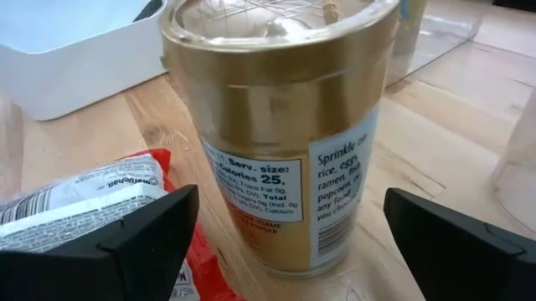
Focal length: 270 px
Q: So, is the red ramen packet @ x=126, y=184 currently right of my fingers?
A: no
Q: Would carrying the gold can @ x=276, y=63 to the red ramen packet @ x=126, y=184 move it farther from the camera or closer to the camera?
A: farther
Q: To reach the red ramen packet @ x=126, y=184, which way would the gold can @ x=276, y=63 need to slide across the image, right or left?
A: left
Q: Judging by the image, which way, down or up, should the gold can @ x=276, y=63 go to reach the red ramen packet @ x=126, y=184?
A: down
